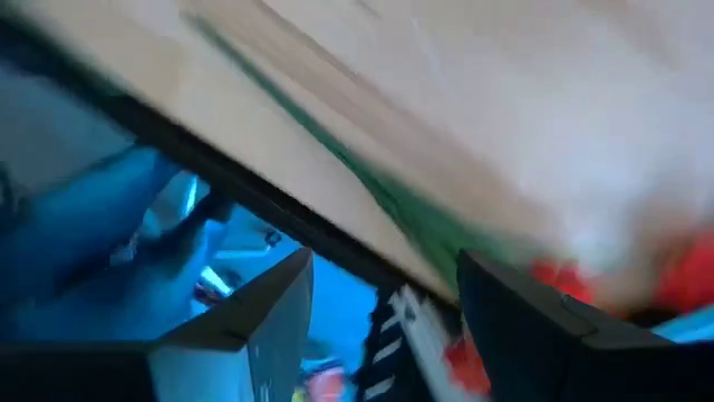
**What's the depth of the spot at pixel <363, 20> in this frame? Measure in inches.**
Roughly 6.6 in

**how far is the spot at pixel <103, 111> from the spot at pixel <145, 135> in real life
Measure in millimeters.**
Roughly 34 mm

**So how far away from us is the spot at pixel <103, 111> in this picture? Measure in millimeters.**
Roughly 229 mm

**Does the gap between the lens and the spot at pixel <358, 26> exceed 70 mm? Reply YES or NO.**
YES

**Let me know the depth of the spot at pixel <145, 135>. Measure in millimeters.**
Roughly 225 mm

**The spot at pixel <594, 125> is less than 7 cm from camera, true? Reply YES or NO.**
NO

